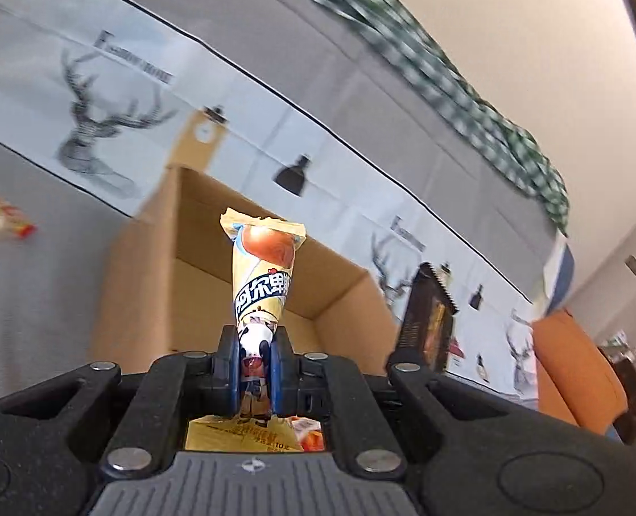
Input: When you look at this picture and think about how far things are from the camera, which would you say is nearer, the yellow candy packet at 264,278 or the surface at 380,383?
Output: the surface at 380,383
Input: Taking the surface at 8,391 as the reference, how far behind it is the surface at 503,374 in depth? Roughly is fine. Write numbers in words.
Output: eight hundred fifty-eight millimetres
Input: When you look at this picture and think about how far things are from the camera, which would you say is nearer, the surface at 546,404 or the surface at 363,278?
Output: the surface at 363,278
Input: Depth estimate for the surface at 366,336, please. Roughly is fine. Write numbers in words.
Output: four hundred eighty-eight millimetres
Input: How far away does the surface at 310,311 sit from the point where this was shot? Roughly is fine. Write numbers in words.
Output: five hundred forty-seven millimetres
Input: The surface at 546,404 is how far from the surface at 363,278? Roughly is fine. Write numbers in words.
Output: nine hundred forty-three millimetres
